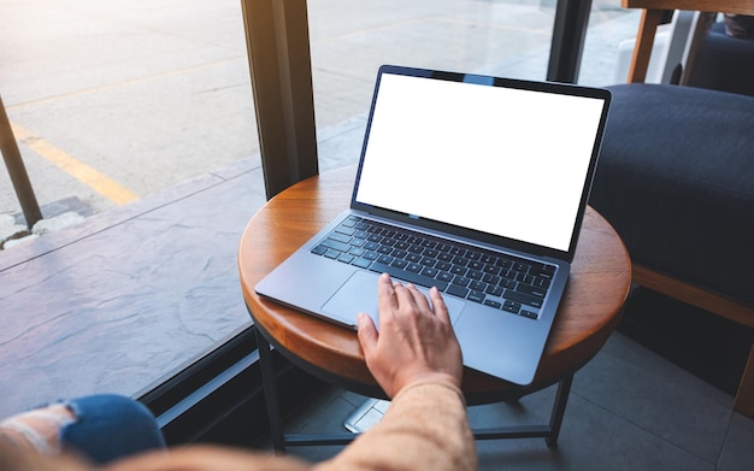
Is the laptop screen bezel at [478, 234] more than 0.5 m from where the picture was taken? yes
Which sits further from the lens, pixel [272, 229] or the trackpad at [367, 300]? pixel [272, 229]
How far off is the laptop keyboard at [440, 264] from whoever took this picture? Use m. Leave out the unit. 0.740
